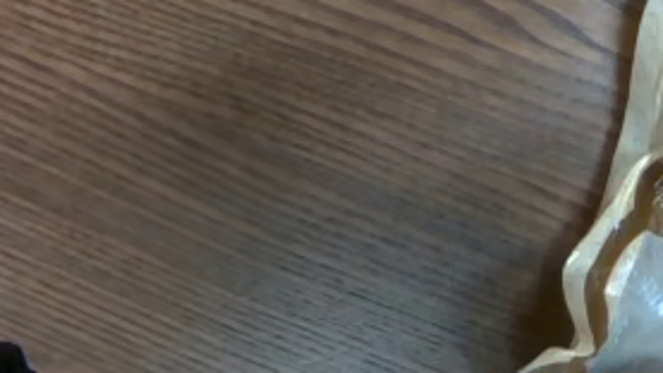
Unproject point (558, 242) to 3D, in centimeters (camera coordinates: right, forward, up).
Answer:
(6.6, 22.1, -1.6)

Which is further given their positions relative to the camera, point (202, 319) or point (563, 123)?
point (202, 319)

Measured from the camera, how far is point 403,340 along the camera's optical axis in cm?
23.9

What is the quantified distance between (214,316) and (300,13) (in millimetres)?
98

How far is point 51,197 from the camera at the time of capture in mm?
257

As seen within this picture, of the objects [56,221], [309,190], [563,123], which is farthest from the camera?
[56,221]

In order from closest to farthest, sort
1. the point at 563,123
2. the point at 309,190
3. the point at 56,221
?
the point at 563,123 < the point at 309,190 < the point at 56,221

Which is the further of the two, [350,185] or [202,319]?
[202,319]

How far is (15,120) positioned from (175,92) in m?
0.053

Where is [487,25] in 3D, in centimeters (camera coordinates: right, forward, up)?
(4.4, 21.2, 4.5)

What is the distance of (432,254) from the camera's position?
0.757 feet

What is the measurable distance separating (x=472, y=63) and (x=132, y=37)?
0.101 metres

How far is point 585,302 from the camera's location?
212 millimetres

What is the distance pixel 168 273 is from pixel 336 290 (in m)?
0.053

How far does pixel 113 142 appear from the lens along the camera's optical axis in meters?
0.247

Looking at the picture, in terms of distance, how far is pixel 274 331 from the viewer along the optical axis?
249 mm

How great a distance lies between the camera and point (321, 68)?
8.91 inches

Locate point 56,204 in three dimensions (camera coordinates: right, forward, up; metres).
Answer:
(-0.084, 0.257, -0.005)

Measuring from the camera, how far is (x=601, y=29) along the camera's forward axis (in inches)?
8.05

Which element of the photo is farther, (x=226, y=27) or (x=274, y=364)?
(x=274, y=364)

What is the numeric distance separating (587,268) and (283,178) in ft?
0.302

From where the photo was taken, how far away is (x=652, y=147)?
0.200 meters

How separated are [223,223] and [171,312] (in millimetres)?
34
